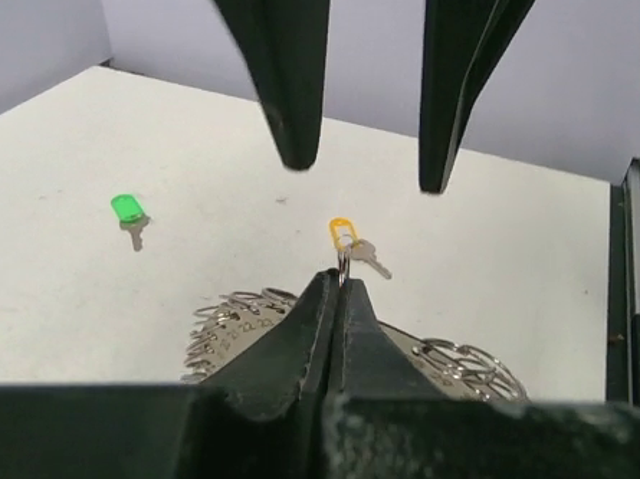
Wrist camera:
Q: Tell me the along-axis distance from the gripper's tips to the grey key near column 364, row 249. In centimeters, please.
A: 23 centimetres
